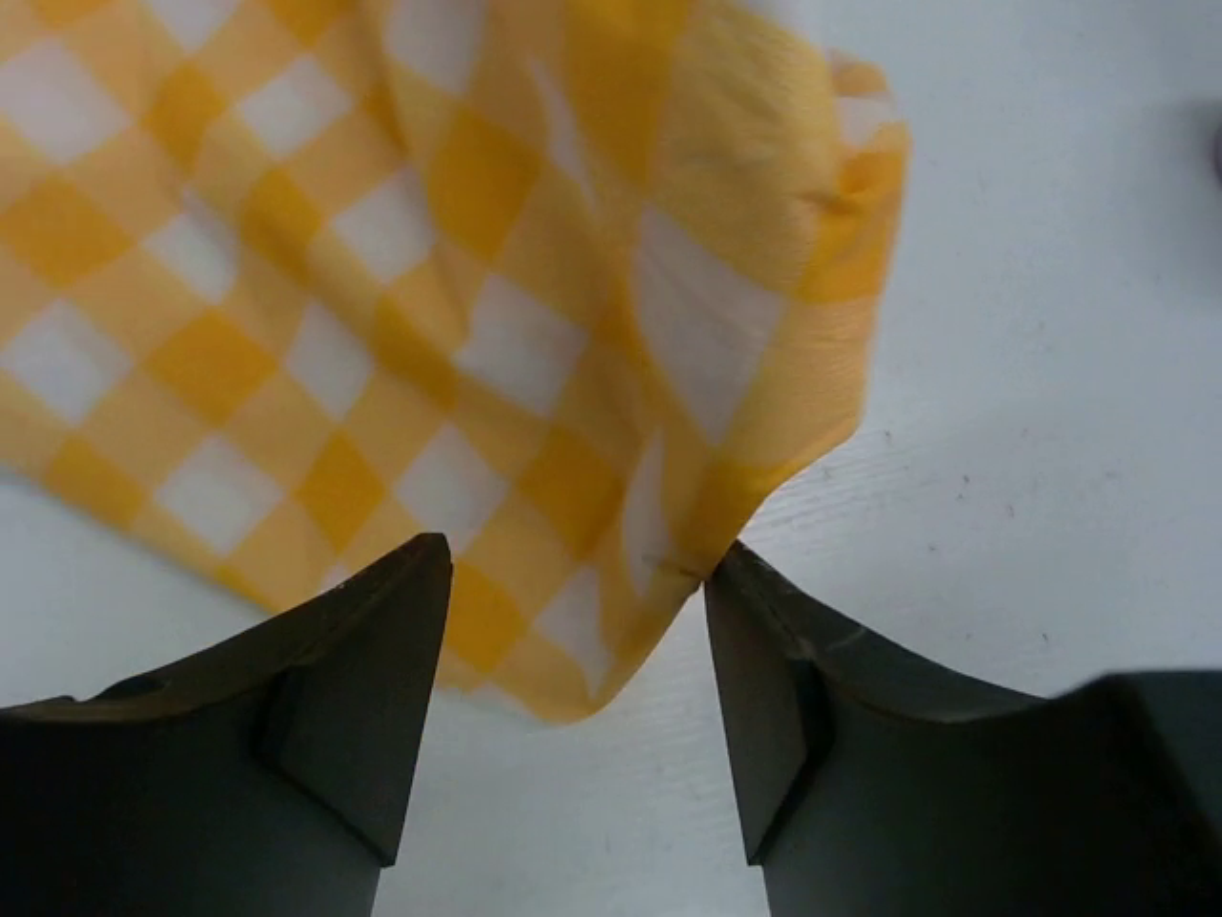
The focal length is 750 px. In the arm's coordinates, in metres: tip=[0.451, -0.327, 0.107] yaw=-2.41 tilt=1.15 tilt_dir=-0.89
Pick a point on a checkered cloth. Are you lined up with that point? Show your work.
Checkered cloth: pixel (506, 276)
Where the gripper would land if it went straight down: (564, 590)
Offset right in the picture ~ -0.021 m
Offset up in the picture ~ 0.097 m
Picture right, in the arm's axes = (cos(yaw), sin(yaw)) = (cos(-2.41), sin(-2.41)) = (-0.744, -0.668)
Picture up, in the arm's axes = (-sin(yaw), cos(yaw)) = (0.668, -0.744)
Move = offset right * picture right + offset up * picture up = -0.021 * (-0.744, -0.668) + 0.097 * (0.668, -0.744) = (0.080, -0.058) m
Goal = tip + move = (0.451, -0.327) + (0.080, -0.058) = (0.531, -0.385) m
Length of the move = sqrt(0.080**2 + (-0.058)**2) = 0.099 m
Lined up (within 0.02 m)? 0.099 >= 0.02, so no
